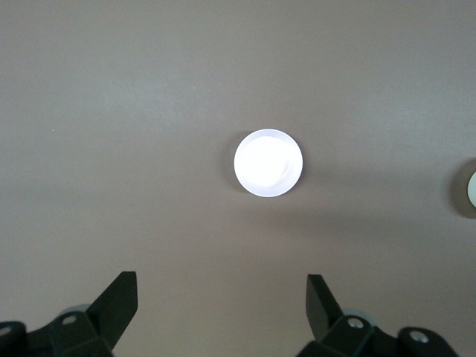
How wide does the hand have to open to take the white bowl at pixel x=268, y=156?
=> Approx. 12 cm
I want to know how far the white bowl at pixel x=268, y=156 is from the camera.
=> Approx. 53 cm
